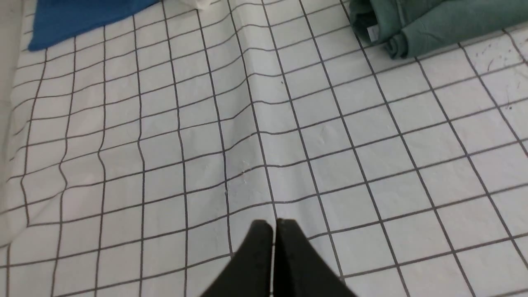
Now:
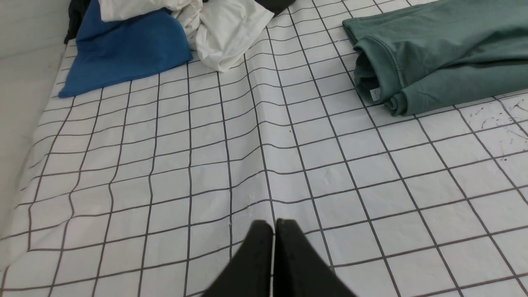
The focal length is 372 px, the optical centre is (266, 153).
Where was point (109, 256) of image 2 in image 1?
[108, 227]
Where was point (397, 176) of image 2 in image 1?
[395, 132]
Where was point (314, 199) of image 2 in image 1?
[310, 160]
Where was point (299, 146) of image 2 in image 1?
[292, 100]
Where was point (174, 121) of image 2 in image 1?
[156, 75]
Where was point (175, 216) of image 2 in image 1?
[170, 184]
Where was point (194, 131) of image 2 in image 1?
[180, 86]
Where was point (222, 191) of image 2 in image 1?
[215, 155]
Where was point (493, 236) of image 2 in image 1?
[492, 196]
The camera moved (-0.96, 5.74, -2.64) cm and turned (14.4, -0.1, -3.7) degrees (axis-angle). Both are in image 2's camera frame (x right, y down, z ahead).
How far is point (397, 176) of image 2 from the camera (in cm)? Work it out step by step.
In image 1: (395, 132)
Lens distortion: small
Corrected for the turn = (395, 132) rotated by (-14.4, 0.1, 3.7) degrees = (396, 235)
Disparity in y = 235 - 176 = 59 px
Pixels from centre = 235 - 153 = 82 px
Depth = (focal length * move down - pixels from centre * move ahead) / disparity = (372 * 5.74 - 82 * (-2.64)) / 59 = (2135.28 - (-216.48)) / 59 = 2351.76 / 59 = 39.9 cm
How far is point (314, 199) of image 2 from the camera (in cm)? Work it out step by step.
In image 1: (310, 160)
Lens distortion: small
Corrected for the turn = (310, 160) rotated by (-14.4, 0.1, 3.7) degrees = (309, 259)
Disparity in y = 259 - 199 = 60 px
Pixels from centre = 259 - 153 = 106 px
Depth = (focal length * move down - pixels from centre * move ahead) / disparity = (372 * 5.74 - 106 * (-2.64)) / 60 = (2135.28 - (-279.84)) / 60 = 2415.12 / 60 = 40.3 cm
